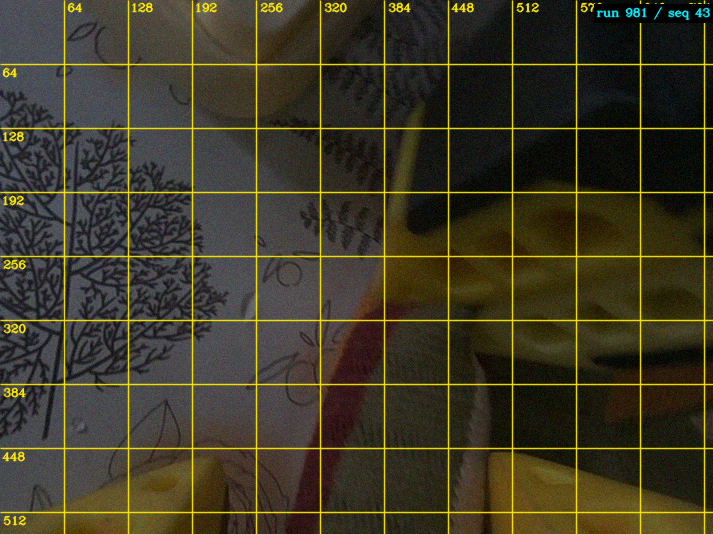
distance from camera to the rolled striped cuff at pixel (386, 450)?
Approx. 87mm.
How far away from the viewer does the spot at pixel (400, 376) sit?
Approx. 93mm.
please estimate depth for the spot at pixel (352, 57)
Approx. 135mm.
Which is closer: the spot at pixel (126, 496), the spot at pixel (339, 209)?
The spot at pixel (126, 496).
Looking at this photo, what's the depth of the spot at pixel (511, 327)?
Approx. 96mm.
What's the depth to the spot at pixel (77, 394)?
Approx. 92mm.
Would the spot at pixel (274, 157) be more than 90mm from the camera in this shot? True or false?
True.
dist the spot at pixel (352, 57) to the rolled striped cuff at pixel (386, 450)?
Approx. 98mm.
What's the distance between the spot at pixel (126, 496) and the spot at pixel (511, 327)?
Approx. 70mm.
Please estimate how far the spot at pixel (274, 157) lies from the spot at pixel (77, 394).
Approx. 64mm.
